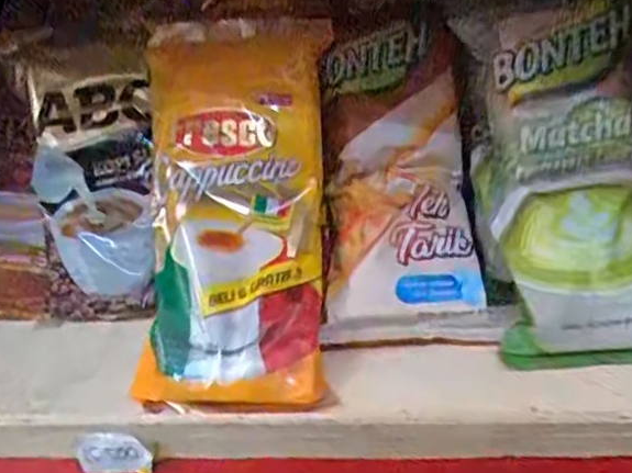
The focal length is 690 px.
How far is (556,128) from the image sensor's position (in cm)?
45.2

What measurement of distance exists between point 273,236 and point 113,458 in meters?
0.170

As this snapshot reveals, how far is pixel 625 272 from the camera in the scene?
437mm

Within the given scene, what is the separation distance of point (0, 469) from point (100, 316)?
121 millimetres

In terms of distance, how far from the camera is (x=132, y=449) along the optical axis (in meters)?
0.420

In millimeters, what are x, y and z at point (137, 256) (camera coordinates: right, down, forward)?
(-131, 15, 506)

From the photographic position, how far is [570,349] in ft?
1.441

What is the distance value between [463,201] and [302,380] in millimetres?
188

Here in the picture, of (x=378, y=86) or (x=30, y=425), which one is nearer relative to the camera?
(x=30, y=425)

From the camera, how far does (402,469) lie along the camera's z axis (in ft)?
1.365

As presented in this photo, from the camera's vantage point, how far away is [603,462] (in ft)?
1.318

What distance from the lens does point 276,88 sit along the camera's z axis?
0.464m

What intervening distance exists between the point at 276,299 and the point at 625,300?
0.730ft

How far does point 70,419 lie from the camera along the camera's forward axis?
1.372 ft

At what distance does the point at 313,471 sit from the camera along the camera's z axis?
0.422 metres

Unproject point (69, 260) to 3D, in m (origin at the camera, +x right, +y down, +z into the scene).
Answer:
(-0.181, 0.018, 0.508)

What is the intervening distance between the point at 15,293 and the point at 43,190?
90mm

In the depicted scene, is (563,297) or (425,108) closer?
(563,297)

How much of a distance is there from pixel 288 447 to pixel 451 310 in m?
0.140

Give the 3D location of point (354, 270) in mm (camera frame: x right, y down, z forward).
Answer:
(26, 23, 464)
